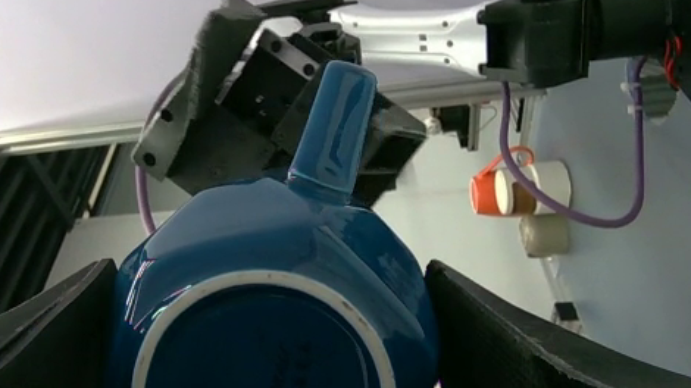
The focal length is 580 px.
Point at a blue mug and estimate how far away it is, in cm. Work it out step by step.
Position in the image: (269, 379)
Edges: (115, 290), (425, 290)
Size in pixels = 425 - 115 = 310 px
Physical size: about 6.0 cm
Distance = focal length * physical size / size in pixels = 580 * 6.0 / 310 = 11.2 cm
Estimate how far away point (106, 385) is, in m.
0.104
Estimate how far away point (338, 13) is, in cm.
63.2
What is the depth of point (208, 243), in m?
0.105
